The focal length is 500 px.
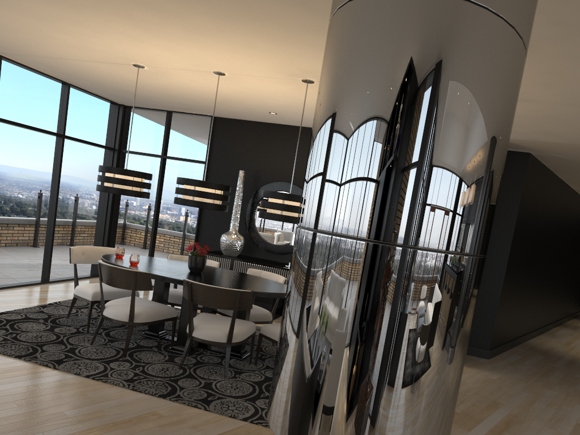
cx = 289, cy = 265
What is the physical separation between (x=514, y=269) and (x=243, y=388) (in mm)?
4523

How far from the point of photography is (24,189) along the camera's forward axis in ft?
20.8

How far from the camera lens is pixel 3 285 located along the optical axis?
631cm

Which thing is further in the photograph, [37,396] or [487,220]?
[37,396]

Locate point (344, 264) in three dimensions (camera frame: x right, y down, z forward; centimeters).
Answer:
(14, 0, 125)

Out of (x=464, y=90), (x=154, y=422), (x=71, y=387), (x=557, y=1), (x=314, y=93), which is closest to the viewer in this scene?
(x=464, y=90)

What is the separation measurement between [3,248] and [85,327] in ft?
6.48

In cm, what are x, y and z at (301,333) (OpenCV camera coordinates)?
(3, 18, 135)

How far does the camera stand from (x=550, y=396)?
5.39 metres

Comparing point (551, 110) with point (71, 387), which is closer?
point (71, 387)

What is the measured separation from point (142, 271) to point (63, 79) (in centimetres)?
344

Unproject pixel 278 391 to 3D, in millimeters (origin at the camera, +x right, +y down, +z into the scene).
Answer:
(-33, 362, 1434)

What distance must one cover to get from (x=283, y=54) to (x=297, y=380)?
3.28 metres

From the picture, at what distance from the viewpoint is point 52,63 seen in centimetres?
564

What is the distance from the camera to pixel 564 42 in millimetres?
2899

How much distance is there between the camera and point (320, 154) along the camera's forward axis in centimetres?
134

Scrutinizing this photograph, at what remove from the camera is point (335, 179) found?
50.1 inches

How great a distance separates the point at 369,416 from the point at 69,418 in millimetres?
2579

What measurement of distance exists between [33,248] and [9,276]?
0.50m

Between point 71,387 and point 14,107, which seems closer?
point 71,387

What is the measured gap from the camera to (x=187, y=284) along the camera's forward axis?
4.30 m

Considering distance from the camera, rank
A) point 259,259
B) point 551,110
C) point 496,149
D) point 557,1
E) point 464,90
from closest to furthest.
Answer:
point 464,90 → point 496,149 → point 557,1 → point 551,110 → point 259,259

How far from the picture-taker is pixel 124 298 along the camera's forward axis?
483 cm
